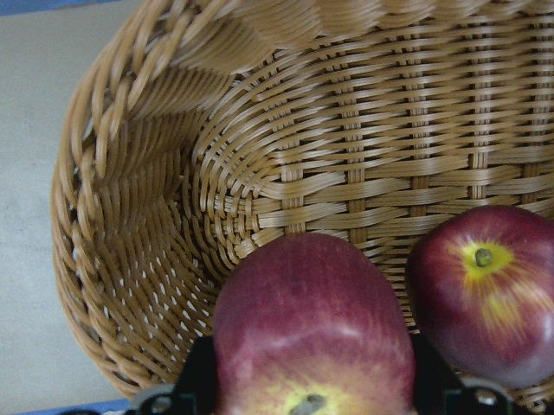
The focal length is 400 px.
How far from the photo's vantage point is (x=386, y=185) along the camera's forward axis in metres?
0.212

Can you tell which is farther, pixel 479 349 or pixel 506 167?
pixel 506 167

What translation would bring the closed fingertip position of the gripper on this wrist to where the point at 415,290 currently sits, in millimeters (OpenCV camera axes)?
(56, -17, 39)

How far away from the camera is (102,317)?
15.6 centimetres

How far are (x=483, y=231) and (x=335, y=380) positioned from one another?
0.352ft

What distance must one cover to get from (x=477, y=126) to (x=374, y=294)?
4.62 inches

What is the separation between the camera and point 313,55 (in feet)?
0.609

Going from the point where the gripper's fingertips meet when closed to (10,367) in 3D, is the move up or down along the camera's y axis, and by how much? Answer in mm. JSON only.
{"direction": "down", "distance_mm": 40}

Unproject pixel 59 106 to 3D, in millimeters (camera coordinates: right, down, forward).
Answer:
(-104, -48, 190)

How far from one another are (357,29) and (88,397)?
0.875ft

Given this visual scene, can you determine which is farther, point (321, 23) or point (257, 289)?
point (321, 23)

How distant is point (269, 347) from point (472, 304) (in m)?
0.102

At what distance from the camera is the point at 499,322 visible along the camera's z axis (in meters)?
0.172

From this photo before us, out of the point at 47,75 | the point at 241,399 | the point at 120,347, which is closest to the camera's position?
the point at 241,399

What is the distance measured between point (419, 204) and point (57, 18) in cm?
19.6

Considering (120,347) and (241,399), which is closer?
(241,399)

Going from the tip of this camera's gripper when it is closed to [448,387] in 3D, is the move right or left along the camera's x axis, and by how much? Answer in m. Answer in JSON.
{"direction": "right", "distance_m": 0.036}

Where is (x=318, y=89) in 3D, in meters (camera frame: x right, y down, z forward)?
(0.019, -0.056, 0.192)

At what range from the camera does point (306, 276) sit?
14.3 centimetres

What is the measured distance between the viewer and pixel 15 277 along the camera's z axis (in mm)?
221

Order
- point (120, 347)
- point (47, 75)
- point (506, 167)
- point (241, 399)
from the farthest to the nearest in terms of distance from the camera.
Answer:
point (506, 167)
point (47, 75)
point (120, 347)
point (241, 399)

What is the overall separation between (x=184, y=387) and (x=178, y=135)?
0.358ft

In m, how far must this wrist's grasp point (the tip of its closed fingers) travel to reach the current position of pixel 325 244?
0.043

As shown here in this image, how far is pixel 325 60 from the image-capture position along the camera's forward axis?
188 millimetres

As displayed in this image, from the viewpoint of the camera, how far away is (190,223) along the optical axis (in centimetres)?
21.3

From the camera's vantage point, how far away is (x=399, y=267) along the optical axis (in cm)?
23.3

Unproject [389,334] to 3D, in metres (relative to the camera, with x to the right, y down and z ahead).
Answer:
(0.036, 0.041, 0.130)
